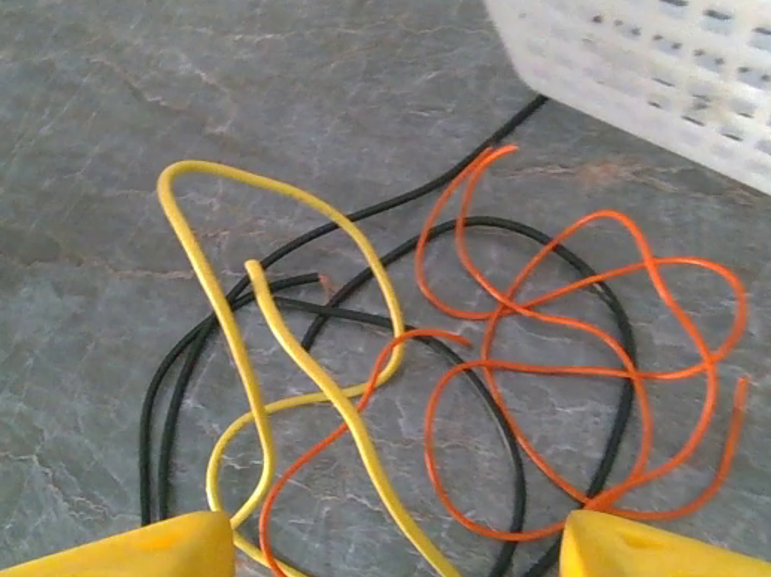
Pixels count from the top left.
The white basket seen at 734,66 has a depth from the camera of 13 cm.
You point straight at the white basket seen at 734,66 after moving 8 cm right and 7 cm up.
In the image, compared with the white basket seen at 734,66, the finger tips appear lower.
